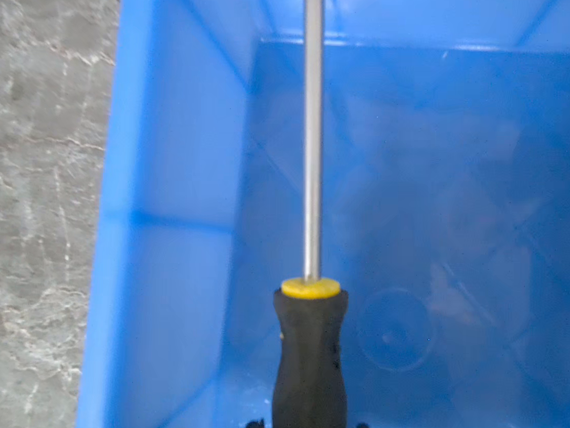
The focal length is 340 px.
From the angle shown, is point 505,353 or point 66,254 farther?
point 66,254

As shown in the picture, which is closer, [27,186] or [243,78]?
[243,78]

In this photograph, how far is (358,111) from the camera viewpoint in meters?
0.118

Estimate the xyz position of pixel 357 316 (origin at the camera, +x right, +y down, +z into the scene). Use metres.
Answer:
(0.025, 0.033, 0.113)

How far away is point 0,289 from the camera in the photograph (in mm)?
149

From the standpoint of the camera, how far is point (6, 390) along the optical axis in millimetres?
145

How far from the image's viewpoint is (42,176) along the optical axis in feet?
0.487

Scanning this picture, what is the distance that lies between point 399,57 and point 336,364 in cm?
9.4

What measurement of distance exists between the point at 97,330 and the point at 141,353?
11 mm

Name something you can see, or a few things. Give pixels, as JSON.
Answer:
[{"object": "bin", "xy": [170, 148]}]

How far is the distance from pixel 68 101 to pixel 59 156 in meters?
0.021

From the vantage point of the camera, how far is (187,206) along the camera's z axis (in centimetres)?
9.2

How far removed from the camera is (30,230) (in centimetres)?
14.8

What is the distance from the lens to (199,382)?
10.5cm

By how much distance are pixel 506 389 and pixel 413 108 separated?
90 mm

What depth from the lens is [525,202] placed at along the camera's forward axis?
0.103 m

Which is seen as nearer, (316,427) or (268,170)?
(316,427)

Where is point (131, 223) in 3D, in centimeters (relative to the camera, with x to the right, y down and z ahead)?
(-3.0, 0.2, 7.1)
